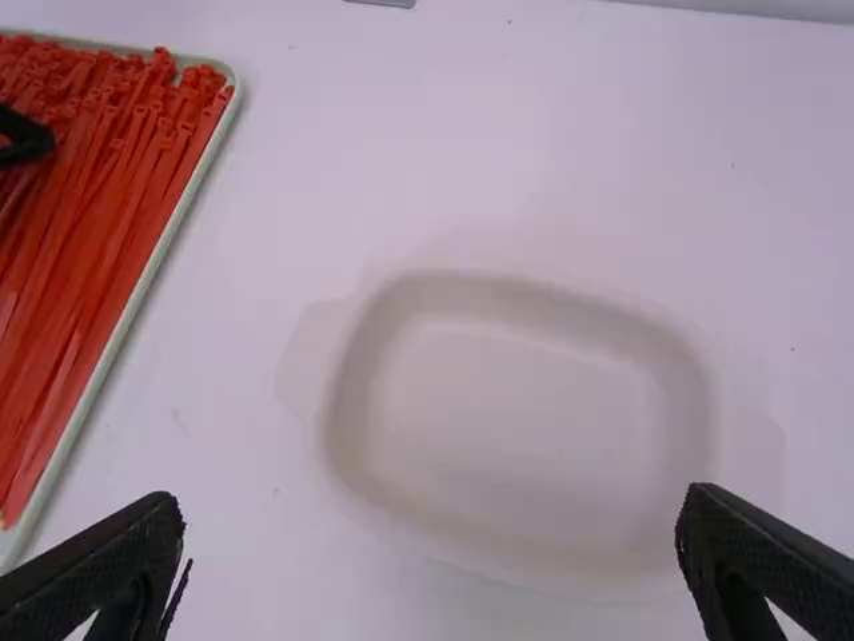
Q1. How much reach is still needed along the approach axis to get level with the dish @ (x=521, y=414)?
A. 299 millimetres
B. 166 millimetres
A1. B

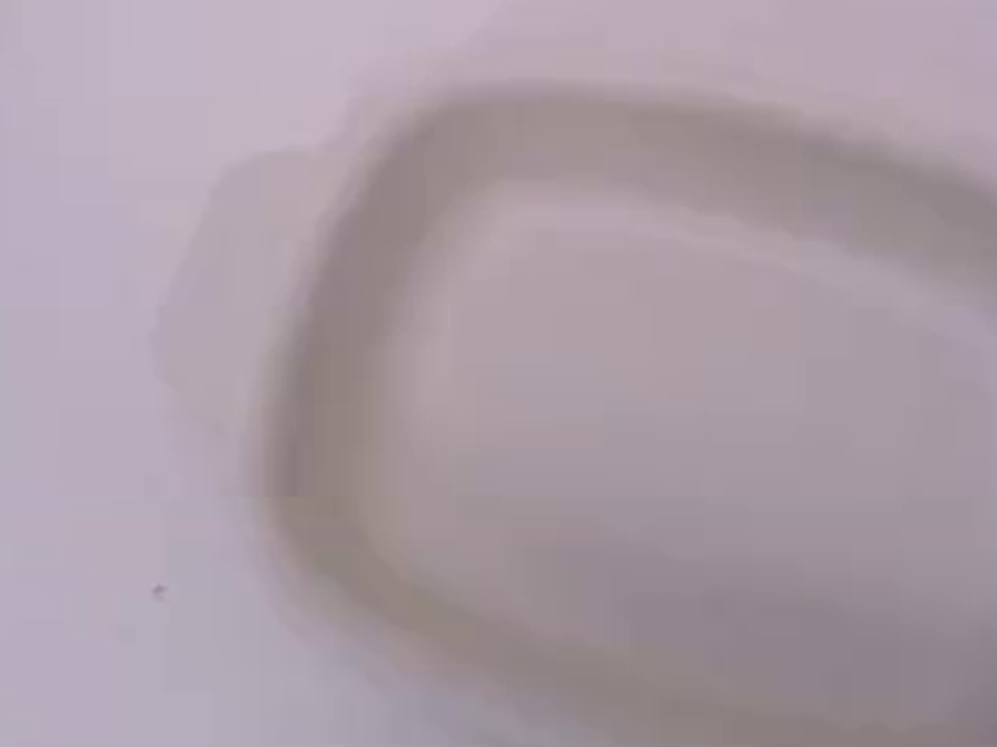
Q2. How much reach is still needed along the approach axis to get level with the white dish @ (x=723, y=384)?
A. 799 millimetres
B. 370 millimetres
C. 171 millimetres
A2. C

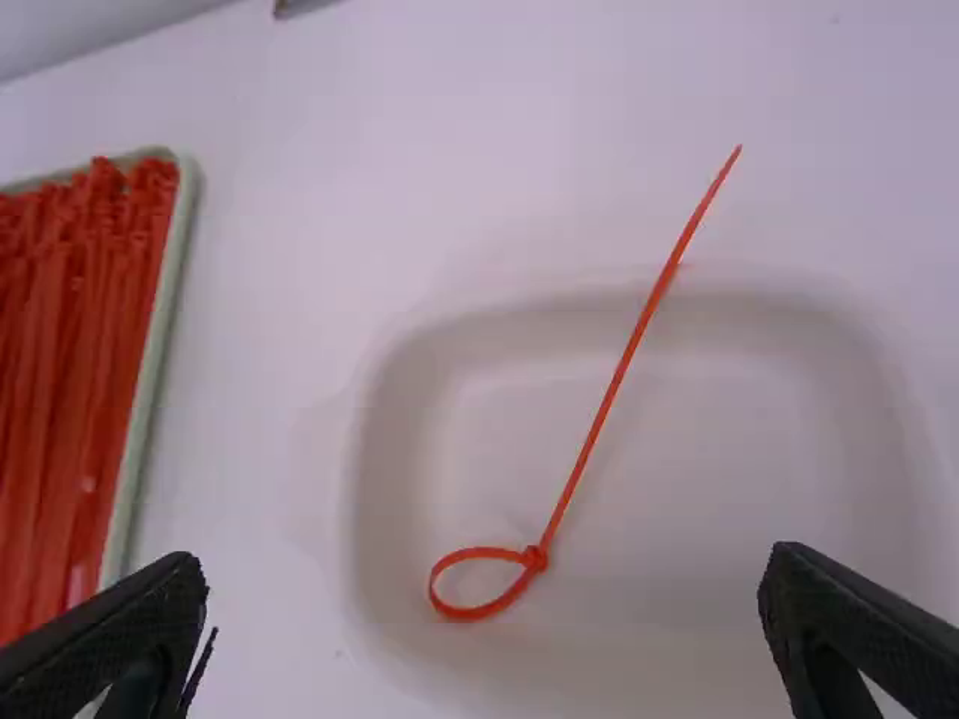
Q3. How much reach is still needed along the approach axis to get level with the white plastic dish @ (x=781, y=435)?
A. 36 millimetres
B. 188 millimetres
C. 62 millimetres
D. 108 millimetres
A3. D

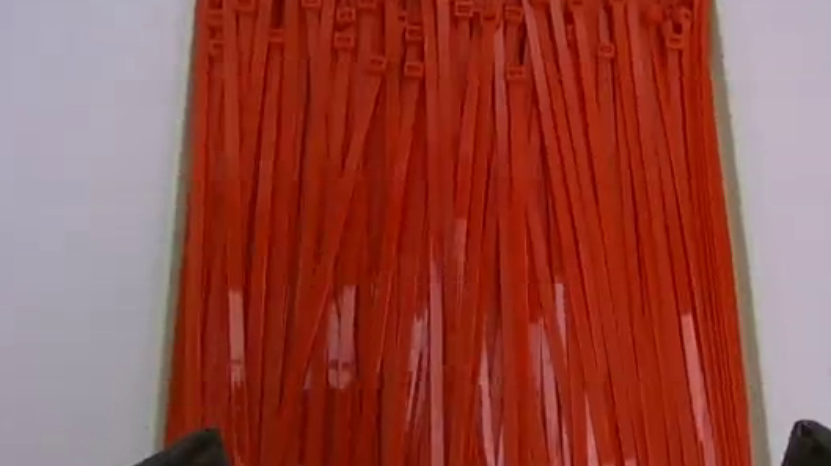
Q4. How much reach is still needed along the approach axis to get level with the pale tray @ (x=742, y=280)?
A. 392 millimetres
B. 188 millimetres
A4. B

